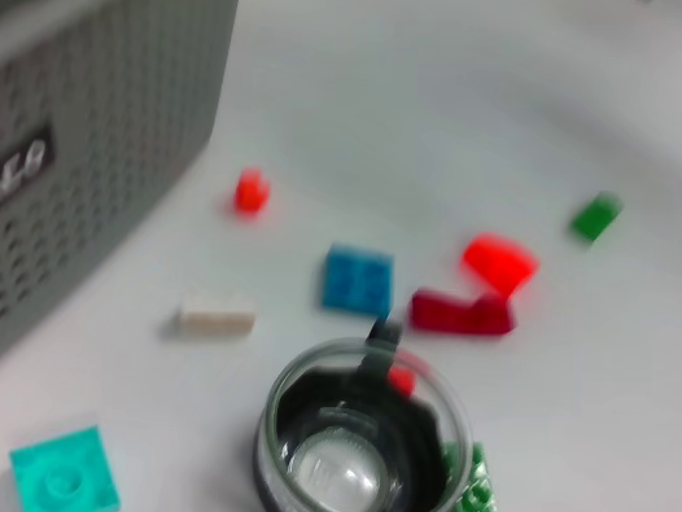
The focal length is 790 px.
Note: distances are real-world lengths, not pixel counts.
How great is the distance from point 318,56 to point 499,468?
10.71 inches

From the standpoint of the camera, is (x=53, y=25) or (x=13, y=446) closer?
(x=53, y=25)

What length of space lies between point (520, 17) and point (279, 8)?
176 millimetres

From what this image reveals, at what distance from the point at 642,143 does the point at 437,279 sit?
196 millimetres

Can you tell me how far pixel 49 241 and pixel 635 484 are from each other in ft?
0.86

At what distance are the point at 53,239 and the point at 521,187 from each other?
0.27 metres

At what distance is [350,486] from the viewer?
0.32 m

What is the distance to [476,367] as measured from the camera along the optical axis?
36.5 centimetres

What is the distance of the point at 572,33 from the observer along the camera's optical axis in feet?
1.86

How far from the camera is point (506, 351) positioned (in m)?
0.38

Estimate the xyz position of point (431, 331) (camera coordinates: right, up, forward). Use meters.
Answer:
(0.042, -0.035, 0.370)

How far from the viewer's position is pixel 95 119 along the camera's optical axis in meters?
0.27

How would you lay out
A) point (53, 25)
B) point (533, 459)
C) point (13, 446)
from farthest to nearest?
point (533, 459) → point (13, 446) → point (53, 25)

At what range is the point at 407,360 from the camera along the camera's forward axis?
323 millimetres

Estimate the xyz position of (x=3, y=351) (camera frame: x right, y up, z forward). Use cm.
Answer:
(-13.0, -3.7, 30.3)

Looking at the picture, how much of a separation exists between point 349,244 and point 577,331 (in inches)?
4.74

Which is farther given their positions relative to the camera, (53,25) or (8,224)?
(8,224)

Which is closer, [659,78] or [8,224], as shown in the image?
[8,224]

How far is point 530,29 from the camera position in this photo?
558 millimetres

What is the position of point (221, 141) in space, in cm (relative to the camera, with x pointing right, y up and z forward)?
(-6.4, 6.1, 42.0)

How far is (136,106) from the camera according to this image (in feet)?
0.97

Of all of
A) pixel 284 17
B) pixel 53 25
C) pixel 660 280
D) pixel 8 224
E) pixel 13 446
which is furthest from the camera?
pixel 284 17

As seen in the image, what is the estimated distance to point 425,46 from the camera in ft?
1.70
